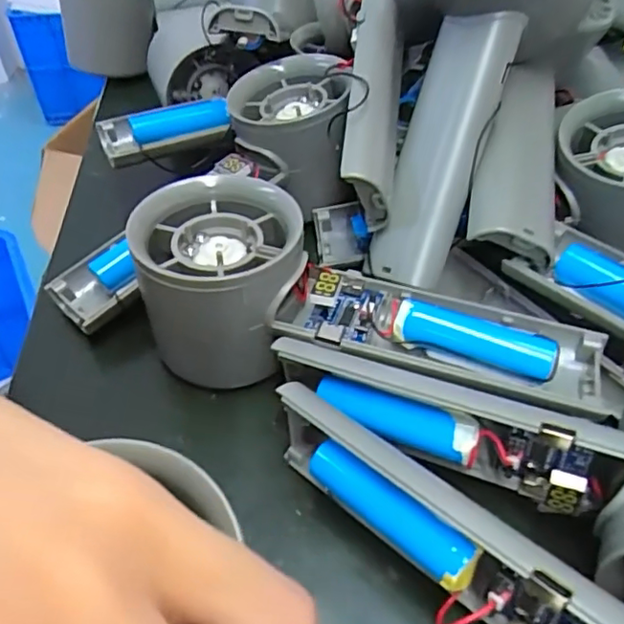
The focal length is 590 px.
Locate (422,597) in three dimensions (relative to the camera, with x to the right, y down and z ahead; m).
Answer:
(0.031, 0.080, 0.164)

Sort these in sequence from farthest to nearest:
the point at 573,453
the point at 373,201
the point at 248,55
the point at 248,55, the point at 373,201, the point at 573,453

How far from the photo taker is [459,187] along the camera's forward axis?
0.22m

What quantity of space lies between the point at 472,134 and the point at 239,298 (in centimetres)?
11.1

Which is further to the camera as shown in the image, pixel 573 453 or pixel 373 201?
pixel 373 201

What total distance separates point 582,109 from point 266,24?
140 millimetres

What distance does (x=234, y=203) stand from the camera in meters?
0.21

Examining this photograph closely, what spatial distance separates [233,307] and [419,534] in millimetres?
85

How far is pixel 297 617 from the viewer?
98 millimetres

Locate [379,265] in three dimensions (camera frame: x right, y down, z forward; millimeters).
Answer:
(26, -18, 229)

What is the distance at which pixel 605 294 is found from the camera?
0.19 meters

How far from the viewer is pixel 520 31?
22.0 centimetres

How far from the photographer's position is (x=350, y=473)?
0.17 m

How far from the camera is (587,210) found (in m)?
0.24

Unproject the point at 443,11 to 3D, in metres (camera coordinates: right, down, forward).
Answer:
(0.051, -0.116, 0.227)

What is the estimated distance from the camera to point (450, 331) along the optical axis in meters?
0.19

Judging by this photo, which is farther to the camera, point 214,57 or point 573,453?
point 214,57

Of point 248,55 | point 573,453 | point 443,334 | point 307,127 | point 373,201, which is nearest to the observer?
point 573,453

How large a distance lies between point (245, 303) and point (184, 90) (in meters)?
0.19

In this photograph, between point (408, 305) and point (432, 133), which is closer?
point (408, 305)

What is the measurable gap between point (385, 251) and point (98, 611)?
172mm

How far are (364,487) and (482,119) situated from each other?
143 mm

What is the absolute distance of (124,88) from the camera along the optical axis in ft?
1.27
